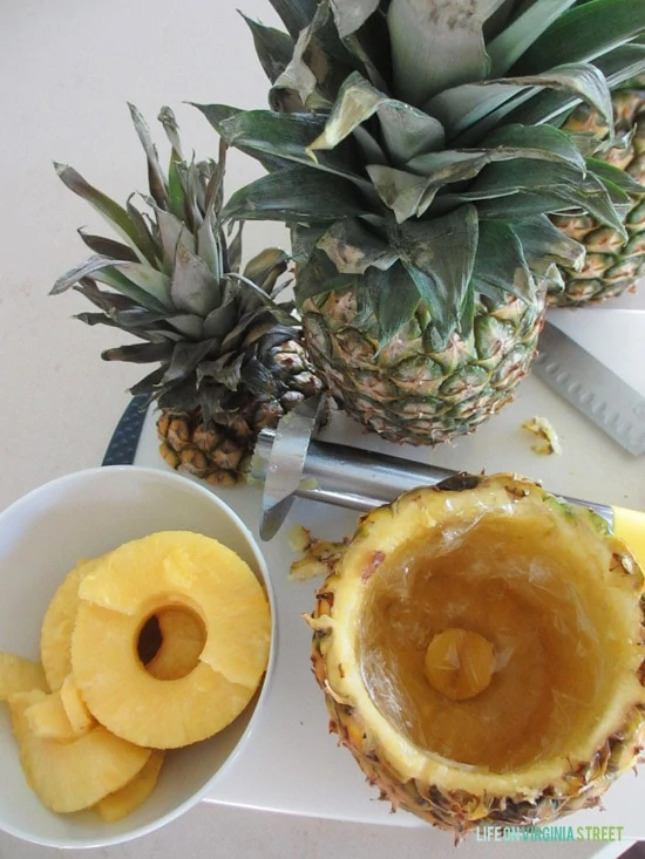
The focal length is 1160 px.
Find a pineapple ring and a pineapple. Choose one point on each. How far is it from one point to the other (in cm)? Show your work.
Pineapple ring: at (147, 597), depth ≈ 49.7 cm
Pineapple: at (192, 313), depth ≈ 53.4 cm
Gap across the image ≈ 12.6 cm
Depth gap = 53.4 − 49.7 = 3.7 cm
Total distance = √(gap across the image² + depth gap²) = √(12.6² + 3.7²) = 13.1 cm
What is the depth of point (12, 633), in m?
0.542
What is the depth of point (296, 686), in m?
0.549
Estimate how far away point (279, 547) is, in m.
0.580
